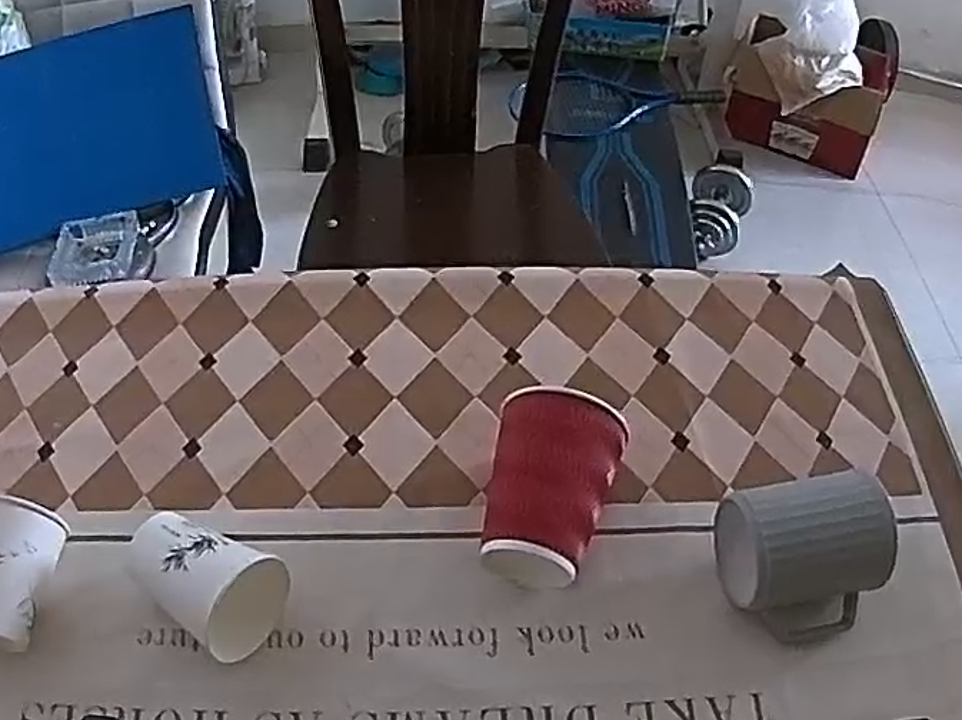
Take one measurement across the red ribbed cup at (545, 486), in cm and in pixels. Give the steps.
Actual size ≈ 7.9 cm
Opposite edges: (490, 470), (605, 504)
Apparent size = √((605 - 490)² + (504 - 470)²) = 120 px
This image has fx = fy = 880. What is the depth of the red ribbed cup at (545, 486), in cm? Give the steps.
Distance = focal length × actual size / apparent size = 880 × 7.9 / 120 = 57.9 cm
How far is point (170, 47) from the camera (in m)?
1.15
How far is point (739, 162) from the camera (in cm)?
213.0
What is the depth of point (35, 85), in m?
1.08
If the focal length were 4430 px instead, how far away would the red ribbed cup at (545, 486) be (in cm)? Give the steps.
Distance = focal length × actual size / apparent size = 4430 × 7.9 / 120 = 291.6 cm
